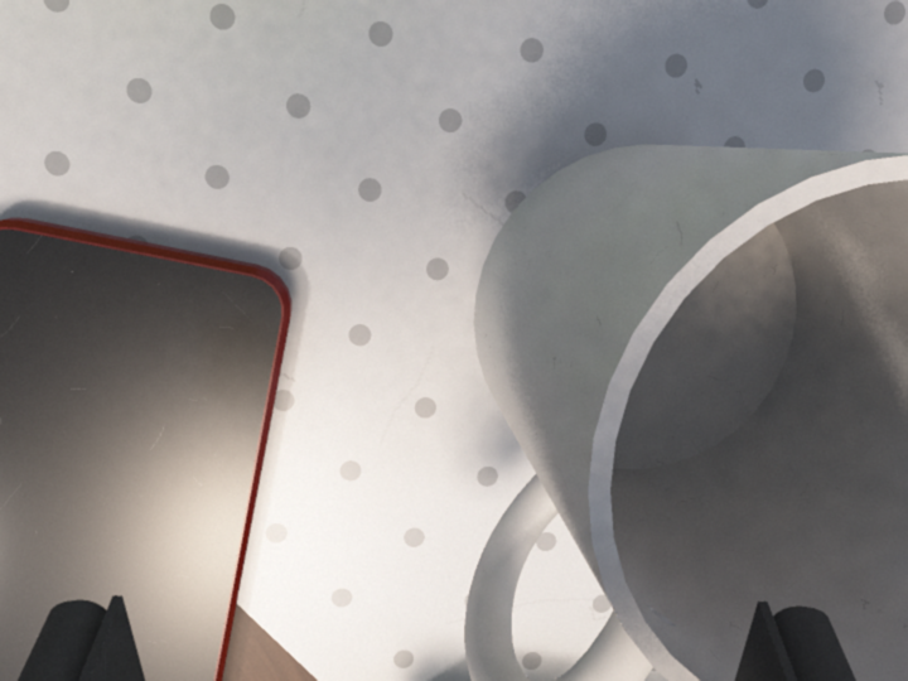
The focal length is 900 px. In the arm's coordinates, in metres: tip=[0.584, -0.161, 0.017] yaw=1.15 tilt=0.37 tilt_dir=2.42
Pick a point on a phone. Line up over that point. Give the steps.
Phone: pixel (131, 436)
Going straight down, the gripper lands at: (396, 411)
Error right in the image: about -0.061 m
Error up in the image: about -0.002 m
Image right, in the arm's axes = (cos(yaw), sin(yaw)) = (cos(1.15), sin(1.15)) = (0.408, 0.913)
Image up, in the arm's axes = (-sin(yaw), cos(yaw)) = (-0.913, 0.408)
Move = error right * image right + error up * image up = -0.061 * (0.408, 0.913) + (-0.002) * (-0.913, 0.408) = (-0.023, -0.057) m
Target = tip + move = (0.584, -0.161) + (-0.023, -0.057) = (0.561, -0.218) m
Distance to move = sqrt((-0.023)^2 + (-0.057)^2) = 0.061 m
Lined up to begin with (within 0.02 m)? 0.061 >= 0.02, so no
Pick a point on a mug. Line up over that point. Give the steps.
Mug: pixel (714, 407)
Going straight down, the gripper lands at: (396, 411)
Error right in the image: about 0.081 m
Error up in the image: about 0.000 m
Image right, in the arm's axes = (cos(yaw), sin(yaw)) = (cos(1.15), sin(1.15)) = (0.408, 0.913)
Image up, in the arm's axes = (-sin(yaw), cos(yaw)) = (-0.913, 0.408)
Move = error right * image right + error up * image up = 0.081 * (0.408, 0.913) + 0.000 * (-0.913, 0.408) = (0.033, 0.074) m
Target = tip + move = (0.584, -0.161) + (0.033, 0.074) = (0.617, -0.087) m
Distance to move = sqrt(0.033^2 + 0.074^2) = 0.081 m
Lined up to begin with (within 0.02 m)? 0.081 >= 0.02, so no
